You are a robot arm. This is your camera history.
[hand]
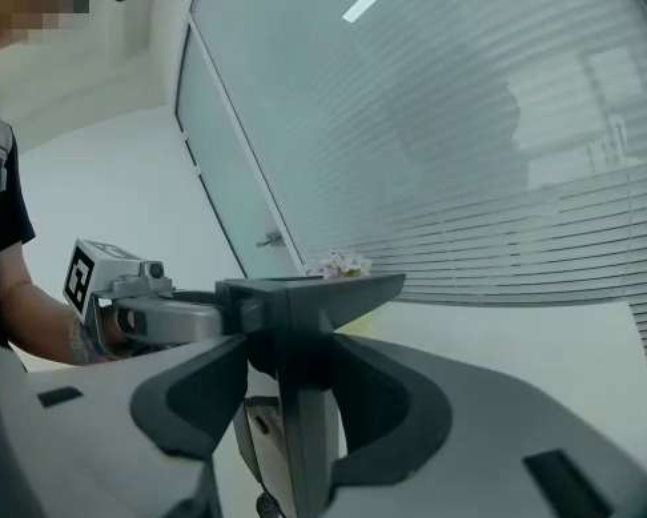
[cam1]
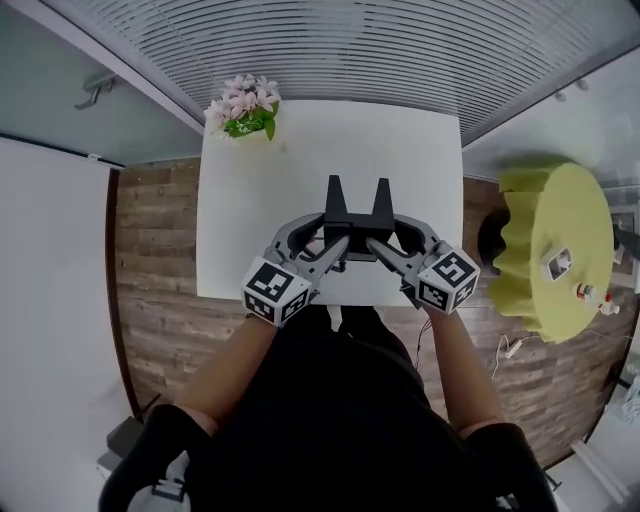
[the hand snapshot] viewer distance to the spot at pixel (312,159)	54.9 centimeters.
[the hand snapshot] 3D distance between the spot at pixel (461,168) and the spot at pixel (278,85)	54.7 centimeters.
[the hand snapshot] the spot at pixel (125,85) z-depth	88.9 centimeters.
